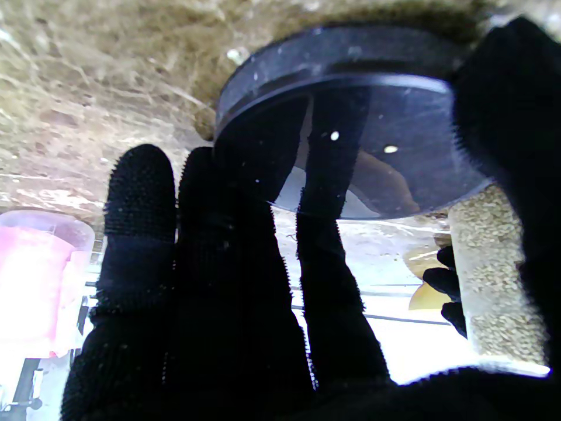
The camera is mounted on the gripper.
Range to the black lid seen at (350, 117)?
80 millimeters.
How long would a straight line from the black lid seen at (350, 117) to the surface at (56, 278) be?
200 millimeters.
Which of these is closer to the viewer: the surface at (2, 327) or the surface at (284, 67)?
The surface at (284, 67).
